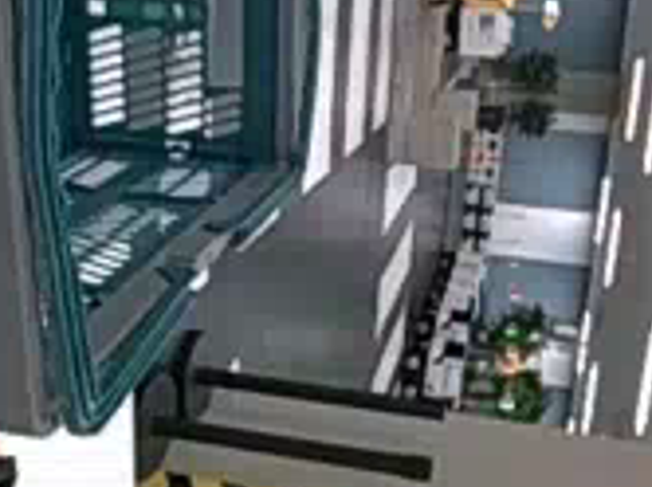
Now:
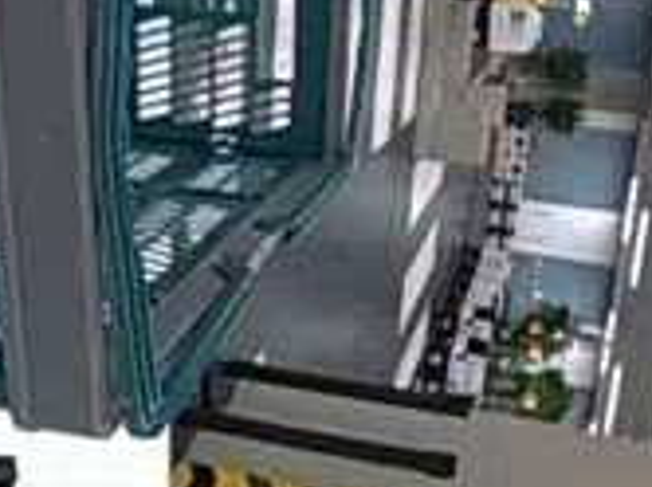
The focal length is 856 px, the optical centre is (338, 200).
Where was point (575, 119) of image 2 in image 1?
[546, 122]
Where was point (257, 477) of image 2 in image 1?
[233, 485]
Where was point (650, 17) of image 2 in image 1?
[618, 19]
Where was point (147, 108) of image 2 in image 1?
[100, 115]
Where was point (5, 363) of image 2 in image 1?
out of view
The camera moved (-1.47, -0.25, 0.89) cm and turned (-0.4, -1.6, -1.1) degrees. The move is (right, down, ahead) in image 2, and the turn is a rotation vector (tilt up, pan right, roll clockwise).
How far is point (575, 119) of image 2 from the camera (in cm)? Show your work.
Match in image 1: (546, 122)
Lens distortion: small
Without the rotation = (546, 122) rotated by (0.4, 1.6, 1.1) degrees = (573, 120)
Disparity in x = 573 - 575 = -2 px, too small to triangulate
Depth by eye: about 1233.3 cm
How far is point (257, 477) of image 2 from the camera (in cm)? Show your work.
Match in image 1: (233, 485)
Lens distortion: small
Without the rotation = (233, 485) rotated by (0.4, 1.6, 1.1) degrees = (252, 476)
Disparity in x = 252 - 257 = -5 px, too small to triangulate
Depth by eye: about 260.6 cm
